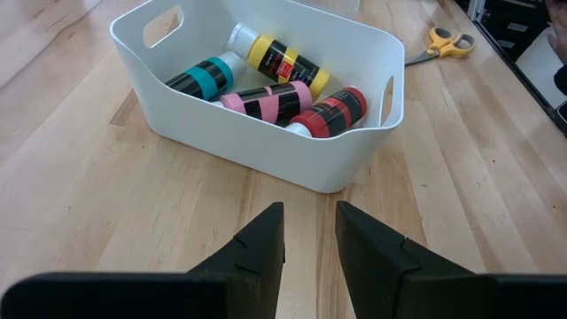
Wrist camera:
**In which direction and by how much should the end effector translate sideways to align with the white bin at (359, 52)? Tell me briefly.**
56 millimeters to the right, approximately.

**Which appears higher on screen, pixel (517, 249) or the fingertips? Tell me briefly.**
In the frame, the fingertips appear higher than pixel (517, 249).

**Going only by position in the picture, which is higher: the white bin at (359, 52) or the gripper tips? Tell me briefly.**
In the picture, the white bin at (359, 52) appears higher than the gripper tips.

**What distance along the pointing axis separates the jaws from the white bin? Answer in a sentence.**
I'd say 183 millimeters.

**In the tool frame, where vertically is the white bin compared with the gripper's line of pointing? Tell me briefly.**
Estimate: 60 millimeters up.

